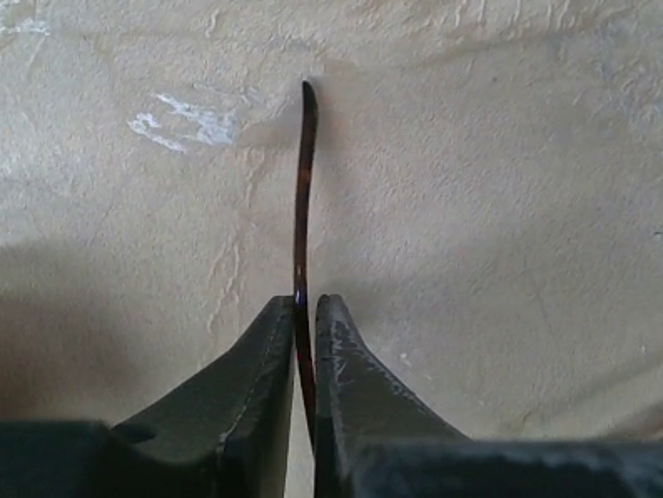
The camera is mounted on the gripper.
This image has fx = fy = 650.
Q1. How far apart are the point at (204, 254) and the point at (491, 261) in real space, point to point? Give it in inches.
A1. ~2.9in

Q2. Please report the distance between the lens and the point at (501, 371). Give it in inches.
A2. ~7.0in

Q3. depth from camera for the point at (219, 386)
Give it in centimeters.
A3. ~9.4cm

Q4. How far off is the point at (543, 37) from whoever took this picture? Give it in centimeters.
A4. ~15.4cm

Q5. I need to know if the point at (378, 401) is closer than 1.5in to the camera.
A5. nope

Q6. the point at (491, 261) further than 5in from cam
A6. yep

